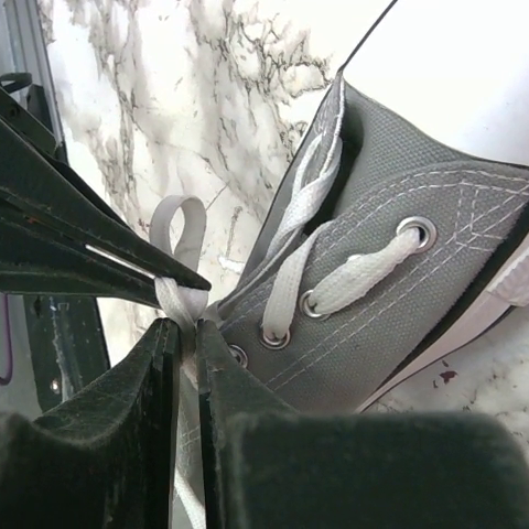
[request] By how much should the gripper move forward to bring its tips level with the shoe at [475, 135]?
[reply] 0.5 in from the fingertips.
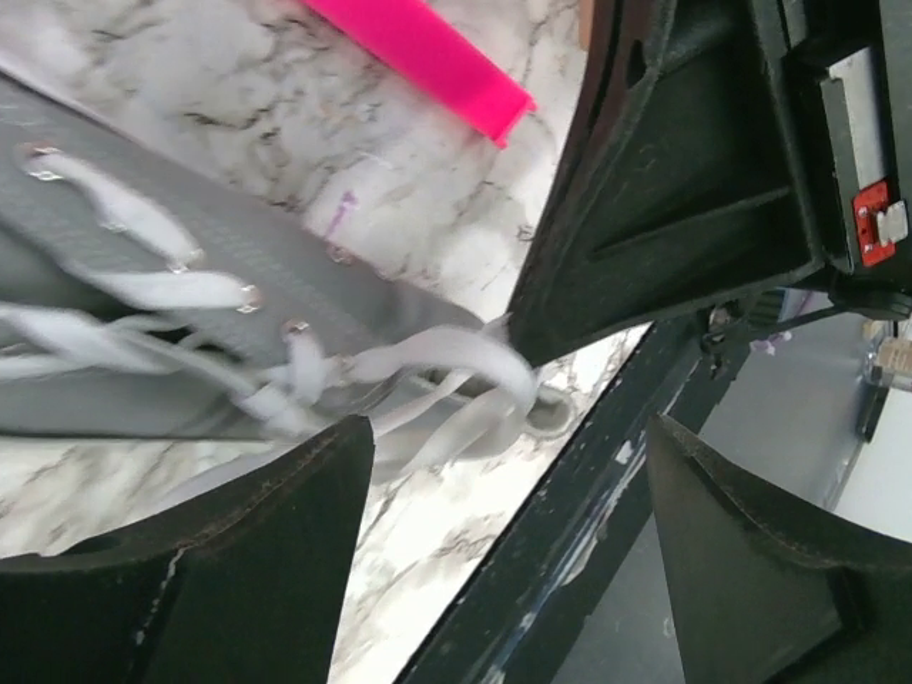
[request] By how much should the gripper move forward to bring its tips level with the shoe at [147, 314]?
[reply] 0.9 in from the fingertips.
